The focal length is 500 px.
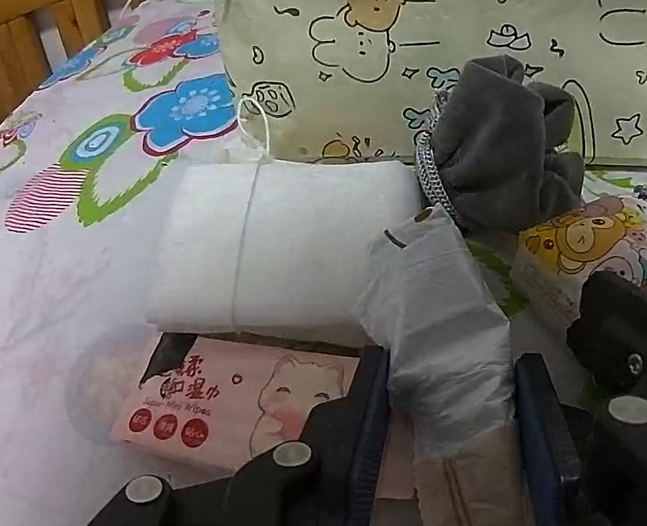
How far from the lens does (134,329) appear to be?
0.17 m

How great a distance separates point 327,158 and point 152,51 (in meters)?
0.27

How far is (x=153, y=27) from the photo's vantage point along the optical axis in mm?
435

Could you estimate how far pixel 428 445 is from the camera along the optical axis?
0.351 ft

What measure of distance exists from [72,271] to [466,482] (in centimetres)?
18.1

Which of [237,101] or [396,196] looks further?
[237,101]

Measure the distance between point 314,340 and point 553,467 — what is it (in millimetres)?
85

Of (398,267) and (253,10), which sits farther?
(253,10)

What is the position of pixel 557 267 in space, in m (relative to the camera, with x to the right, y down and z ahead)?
(0.064, 0.002, 0.126)

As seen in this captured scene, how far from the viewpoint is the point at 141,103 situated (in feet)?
1.00

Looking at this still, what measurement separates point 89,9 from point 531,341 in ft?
2.58

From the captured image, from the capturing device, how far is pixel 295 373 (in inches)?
5.37

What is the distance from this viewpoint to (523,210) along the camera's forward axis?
0.462 ft

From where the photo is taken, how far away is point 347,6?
0.15m

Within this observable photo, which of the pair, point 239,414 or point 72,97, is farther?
point 72,97

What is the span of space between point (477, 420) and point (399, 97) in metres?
0.12

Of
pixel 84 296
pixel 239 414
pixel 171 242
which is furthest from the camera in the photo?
pixel 84 296

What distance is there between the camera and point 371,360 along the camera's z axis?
0.11 meters

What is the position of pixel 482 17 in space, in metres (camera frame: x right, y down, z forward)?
(0.051, -0.084, 0.148)

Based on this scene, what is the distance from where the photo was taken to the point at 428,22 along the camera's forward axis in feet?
0.50

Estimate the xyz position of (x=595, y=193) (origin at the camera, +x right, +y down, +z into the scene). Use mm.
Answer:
(109, -28, 178)

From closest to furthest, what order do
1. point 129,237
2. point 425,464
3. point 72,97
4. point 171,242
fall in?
1. point 425,464
2. point 171,242
3. point 129,237
4. point 72,97
